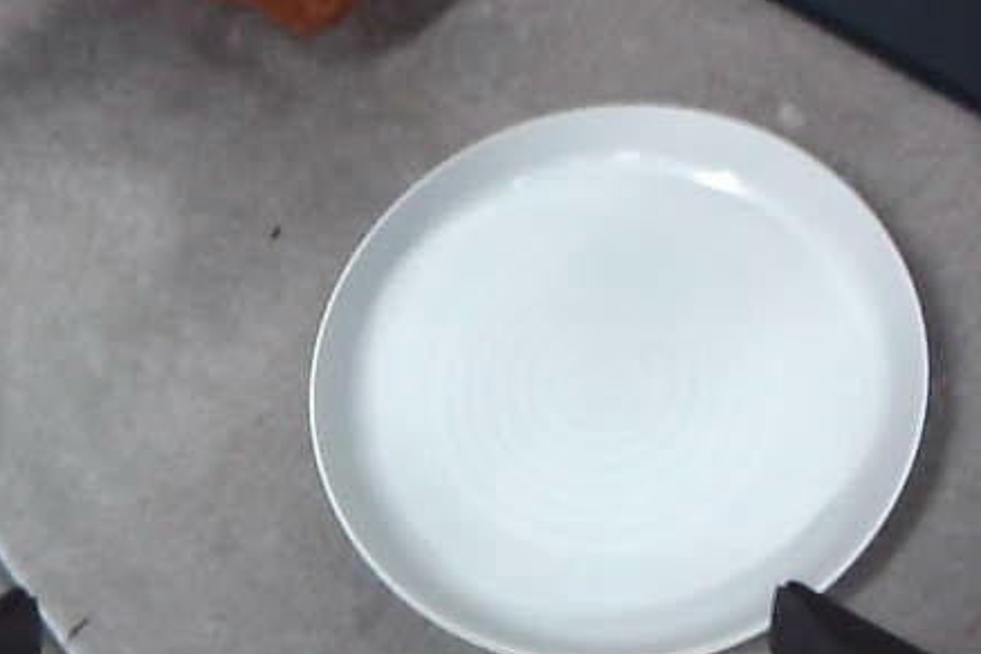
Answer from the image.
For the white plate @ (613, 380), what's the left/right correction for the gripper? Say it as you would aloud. Seven centimetres to the right
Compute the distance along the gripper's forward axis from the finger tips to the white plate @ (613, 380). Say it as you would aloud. Twenty centimetres
